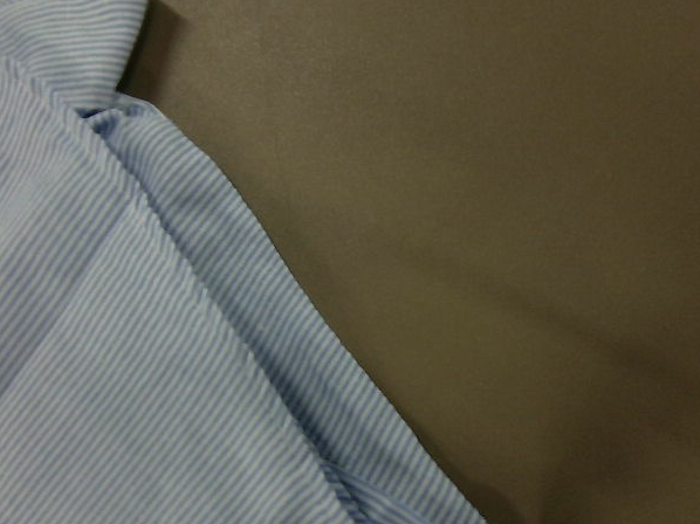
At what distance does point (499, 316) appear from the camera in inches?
6.06

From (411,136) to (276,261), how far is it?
5.7cm

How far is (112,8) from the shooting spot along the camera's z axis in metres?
0.178

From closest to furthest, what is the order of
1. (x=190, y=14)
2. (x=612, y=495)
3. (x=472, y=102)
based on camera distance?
(x=612, y=495), (x=472, y=102), (x=190, y=14)

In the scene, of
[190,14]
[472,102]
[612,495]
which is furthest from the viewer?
[190,14]

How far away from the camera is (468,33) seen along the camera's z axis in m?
0.166

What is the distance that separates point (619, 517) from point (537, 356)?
0.046m

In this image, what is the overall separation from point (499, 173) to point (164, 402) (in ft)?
0.391

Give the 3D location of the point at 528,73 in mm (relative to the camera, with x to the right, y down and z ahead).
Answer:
(53, -56, 161)

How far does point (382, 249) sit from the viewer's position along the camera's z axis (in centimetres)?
16.3

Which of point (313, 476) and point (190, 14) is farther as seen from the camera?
point (190, 14)

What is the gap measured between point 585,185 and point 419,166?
0.048 m

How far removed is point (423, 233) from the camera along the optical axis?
161 millimetres

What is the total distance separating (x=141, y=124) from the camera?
0.575 feet

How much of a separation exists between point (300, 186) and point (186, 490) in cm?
9.6

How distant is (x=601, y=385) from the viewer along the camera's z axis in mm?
146

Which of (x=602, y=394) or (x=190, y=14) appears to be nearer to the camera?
(x=602, y=394)

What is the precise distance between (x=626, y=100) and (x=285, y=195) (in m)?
0.105

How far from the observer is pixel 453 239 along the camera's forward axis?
0.159 meters

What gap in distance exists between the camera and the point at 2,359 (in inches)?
6.63

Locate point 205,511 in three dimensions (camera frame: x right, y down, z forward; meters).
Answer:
(-0.041, 0.070, 0.153)

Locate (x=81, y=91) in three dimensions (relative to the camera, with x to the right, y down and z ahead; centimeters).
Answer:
(-8.7, -5.5, 17.7)

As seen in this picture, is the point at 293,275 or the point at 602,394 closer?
the point at 602,394
